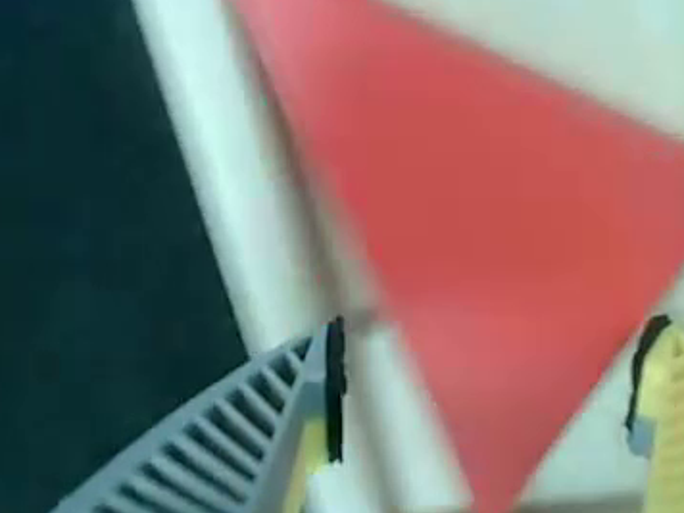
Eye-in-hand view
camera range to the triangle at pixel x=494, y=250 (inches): 4.6
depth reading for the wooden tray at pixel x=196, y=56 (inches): 4.2
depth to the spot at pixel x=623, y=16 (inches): 4.0
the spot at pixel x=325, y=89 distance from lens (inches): 4.2
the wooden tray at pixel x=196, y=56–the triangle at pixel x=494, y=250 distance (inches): 1.8
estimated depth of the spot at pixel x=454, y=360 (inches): 4.9
